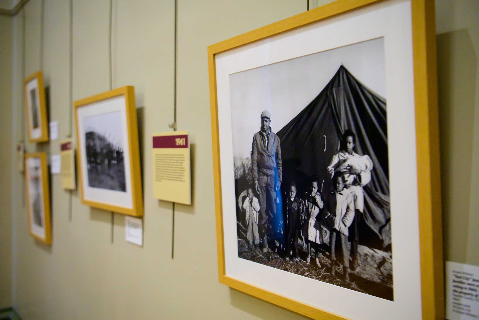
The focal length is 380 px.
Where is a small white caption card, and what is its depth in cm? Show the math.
Location: (134, 231)
Edges: (130, 217), (140, 246)
Size in pixels = √((140 − 130)² + (246 − 217)²) = 31 px
True size ≈ 10.7 cm
Depth = focal length × true size ÷ size in pixels = 380 × 10.7 ÷ 31 = 131.2 cm
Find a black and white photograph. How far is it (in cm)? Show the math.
Location: (315, 168)
Edges: (305, 56), (326, 281)
Size in pixels = √((326 − 305)² + (281 − 56)²) = 226 px
True size ≈ 44.1 cm
Depth = focal length × true size ÷ size in pixels = 380 × 44.1 ÷ 226 = 74.2 cm
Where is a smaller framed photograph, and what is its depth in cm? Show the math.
Location: (109, 152)
Edges: (104, 92), (115, 211)
Size in pixels = √((115 − 104)² + (211 − 92)²) = 120 px
True size ≈ 43.2 cm
Depth = focal length × true size ÷ size in pixels = 380 × 43.2 ÷ 120 = 136.8 cm
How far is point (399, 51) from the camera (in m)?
0.629
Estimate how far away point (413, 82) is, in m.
0.616
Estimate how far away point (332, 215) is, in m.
0.720
